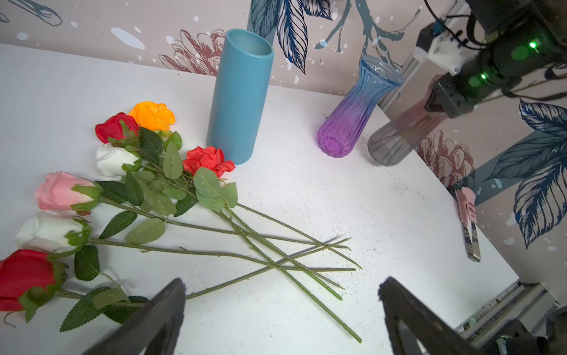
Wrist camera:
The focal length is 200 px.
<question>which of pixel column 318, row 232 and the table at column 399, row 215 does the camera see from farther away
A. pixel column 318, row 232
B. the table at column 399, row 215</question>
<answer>B. the table at column 399, row 215</answer>
